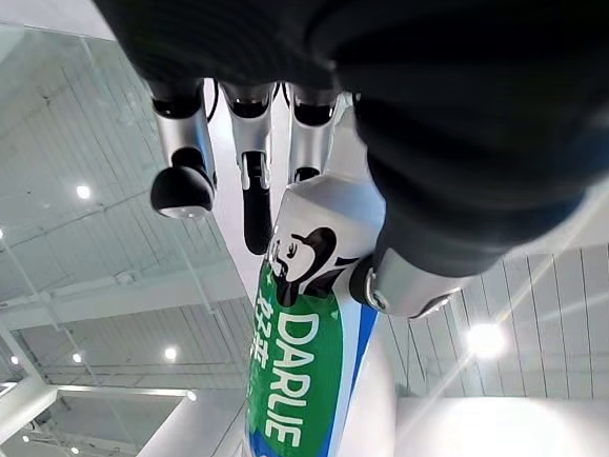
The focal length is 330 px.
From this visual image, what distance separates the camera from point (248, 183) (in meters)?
0.165

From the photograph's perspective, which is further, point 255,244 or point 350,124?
point 255,244

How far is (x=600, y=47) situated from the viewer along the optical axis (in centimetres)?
4.1

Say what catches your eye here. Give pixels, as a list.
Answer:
- tube [304,342]

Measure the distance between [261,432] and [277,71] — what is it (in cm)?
14.4

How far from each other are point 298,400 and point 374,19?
131 mm

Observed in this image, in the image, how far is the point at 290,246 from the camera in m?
0.114

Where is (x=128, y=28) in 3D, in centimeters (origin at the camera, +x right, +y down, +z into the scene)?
(-3.4, -3.8, 6.6)

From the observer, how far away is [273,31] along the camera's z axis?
0.187 ft

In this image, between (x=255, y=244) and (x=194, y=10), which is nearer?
(x=194, y=10)

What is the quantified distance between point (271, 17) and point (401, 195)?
0.037 metres

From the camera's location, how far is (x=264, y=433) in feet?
0.465

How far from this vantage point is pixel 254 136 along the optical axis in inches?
6.37

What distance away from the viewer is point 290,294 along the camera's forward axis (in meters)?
0.117

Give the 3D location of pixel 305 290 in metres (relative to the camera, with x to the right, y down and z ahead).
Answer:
(0.000, 0.022, 0.115)

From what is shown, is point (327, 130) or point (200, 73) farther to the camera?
point (327, 130)

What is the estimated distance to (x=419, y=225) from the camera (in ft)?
0.219
